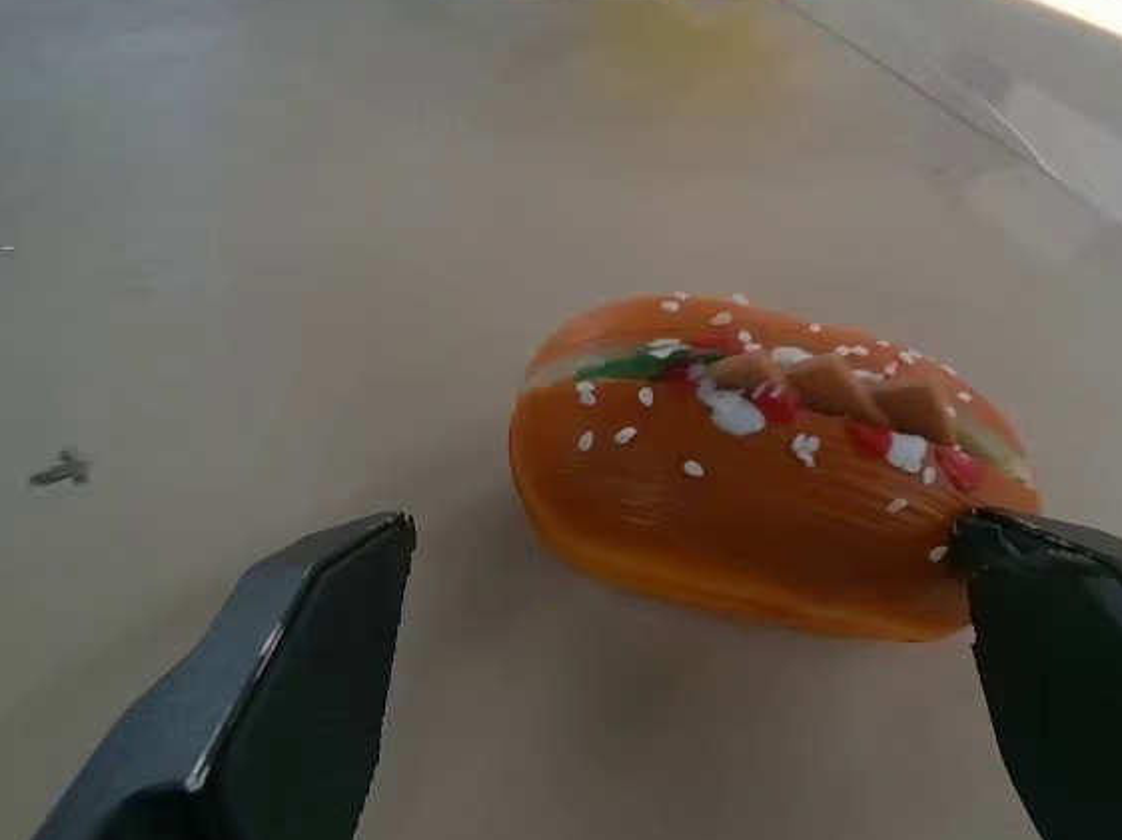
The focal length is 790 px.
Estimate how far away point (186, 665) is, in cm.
6.4
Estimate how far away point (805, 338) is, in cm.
11.3
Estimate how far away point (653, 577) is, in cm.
11.0
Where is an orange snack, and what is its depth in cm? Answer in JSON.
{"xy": [791, 499], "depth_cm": 10.2}
